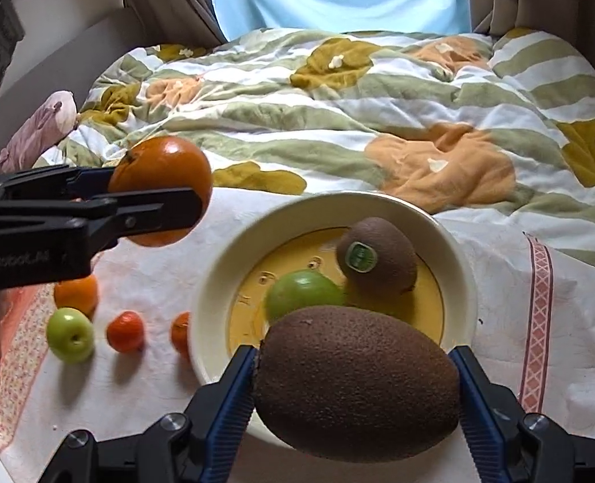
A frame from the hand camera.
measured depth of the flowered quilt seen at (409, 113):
0.667 metres
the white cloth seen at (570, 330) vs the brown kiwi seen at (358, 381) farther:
the white cloth
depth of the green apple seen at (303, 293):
0.212 metres
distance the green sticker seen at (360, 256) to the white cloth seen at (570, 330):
0.160 metres
